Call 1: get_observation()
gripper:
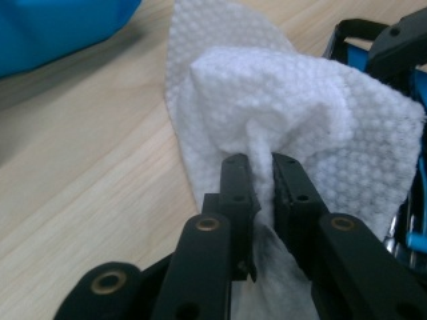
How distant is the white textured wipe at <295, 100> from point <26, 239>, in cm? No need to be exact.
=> 10
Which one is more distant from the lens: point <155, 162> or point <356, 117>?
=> point <155, 162>
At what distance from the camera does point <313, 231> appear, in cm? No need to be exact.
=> 7
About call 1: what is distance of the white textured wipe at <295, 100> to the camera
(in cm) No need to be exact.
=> 8
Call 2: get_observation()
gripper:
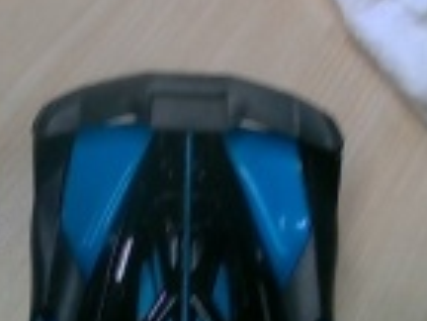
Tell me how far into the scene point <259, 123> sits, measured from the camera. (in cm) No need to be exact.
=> 15
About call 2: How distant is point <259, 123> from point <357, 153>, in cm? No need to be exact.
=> 5
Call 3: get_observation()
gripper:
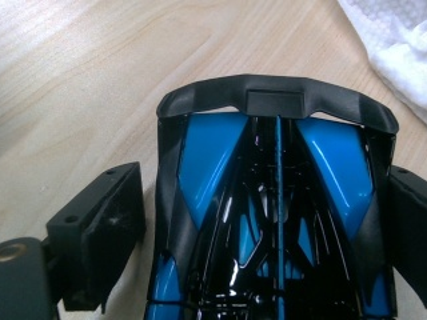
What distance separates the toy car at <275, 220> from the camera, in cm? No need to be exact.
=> 7
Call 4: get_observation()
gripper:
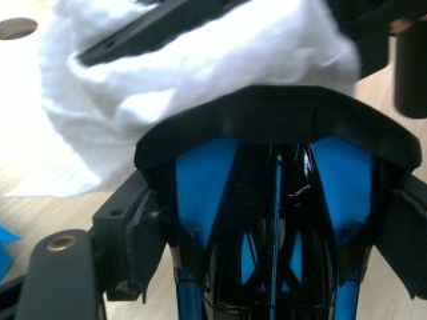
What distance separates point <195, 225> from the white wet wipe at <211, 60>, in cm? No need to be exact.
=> 4
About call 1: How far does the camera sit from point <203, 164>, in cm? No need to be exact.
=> 10
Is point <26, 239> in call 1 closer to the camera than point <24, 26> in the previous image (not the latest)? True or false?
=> true
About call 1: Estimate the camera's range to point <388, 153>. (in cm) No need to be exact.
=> 8
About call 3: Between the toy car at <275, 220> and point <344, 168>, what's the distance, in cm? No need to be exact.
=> 2
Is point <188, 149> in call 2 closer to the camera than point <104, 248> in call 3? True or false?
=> false
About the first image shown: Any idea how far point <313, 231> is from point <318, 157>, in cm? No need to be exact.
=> 3
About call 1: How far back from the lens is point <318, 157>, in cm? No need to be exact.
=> 9
